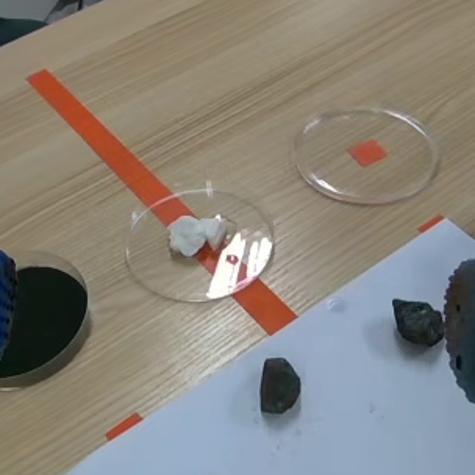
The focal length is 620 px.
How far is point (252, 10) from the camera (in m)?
0.537
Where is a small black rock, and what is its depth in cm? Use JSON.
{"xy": [278, 378], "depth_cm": 29.6}
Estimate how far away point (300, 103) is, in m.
0.451
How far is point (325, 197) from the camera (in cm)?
39.1
